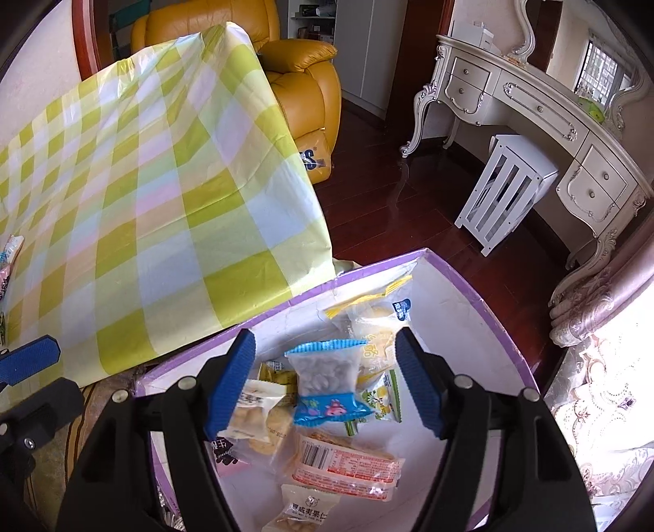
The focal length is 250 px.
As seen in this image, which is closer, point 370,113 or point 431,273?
point 431,273

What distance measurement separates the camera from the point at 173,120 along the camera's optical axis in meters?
0.276

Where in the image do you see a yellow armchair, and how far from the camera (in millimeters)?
(303, 74), 786 millimeters

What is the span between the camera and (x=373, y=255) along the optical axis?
0.964m

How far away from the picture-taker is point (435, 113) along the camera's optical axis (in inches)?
47.08

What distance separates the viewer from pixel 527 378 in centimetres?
16.7

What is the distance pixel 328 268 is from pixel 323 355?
9.6 cm

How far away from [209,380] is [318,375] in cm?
17.0

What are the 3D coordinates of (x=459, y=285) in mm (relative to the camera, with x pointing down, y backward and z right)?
(15, -221, 130)

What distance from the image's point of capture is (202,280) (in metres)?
0.173

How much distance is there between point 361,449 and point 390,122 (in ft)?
5.595

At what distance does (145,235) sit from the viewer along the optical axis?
0.192 m

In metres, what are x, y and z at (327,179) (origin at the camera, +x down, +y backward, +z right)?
(-0.445, -1.192, 0.007)

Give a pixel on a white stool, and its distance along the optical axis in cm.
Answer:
[503, 188], 77.0 cm

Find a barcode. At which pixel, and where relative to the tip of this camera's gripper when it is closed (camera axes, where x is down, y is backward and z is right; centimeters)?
(315,455), offset (13.6, -6.0, -1.0)

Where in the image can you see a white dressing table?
(531, 111)

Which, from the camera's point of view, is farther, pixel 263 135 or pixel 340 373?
pixel 340 373

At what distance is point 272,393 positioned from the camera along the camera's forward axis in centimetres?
21.4

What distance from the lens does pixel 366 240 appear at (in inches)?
39.39

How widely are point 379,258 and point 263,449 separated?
2.731ft

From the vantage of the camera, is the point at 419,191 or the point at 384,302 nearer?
the point at 384,302

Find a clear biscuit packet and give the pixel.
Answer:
(254, 413)
